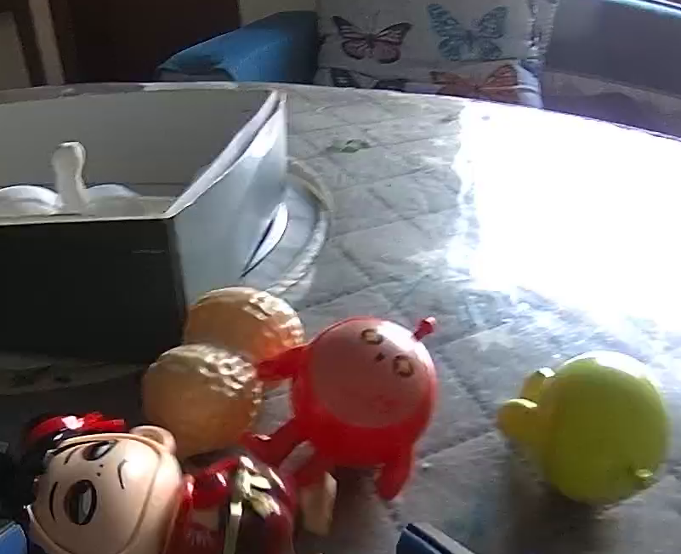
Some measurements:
Question: What's the depth to the green round toy (cm)? Round it. Reply in plain English.
Answer: About 18 cm.

Question: At which pixel can you see a grey box, and how far away, in cm?
Answer: (7, 282), 24 cm

Question: What depth does the camera see the brown peanut toy at (cm)? Round it. Reply in plain English.
Answer: The depth is 21 cm.

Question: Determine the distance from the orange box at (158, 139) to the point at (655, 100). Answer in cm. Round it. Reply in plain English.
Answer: This image doesn't seem to have an orange box in it.

Question: Locate the red round toy with one point.
Answer: (359, 392)

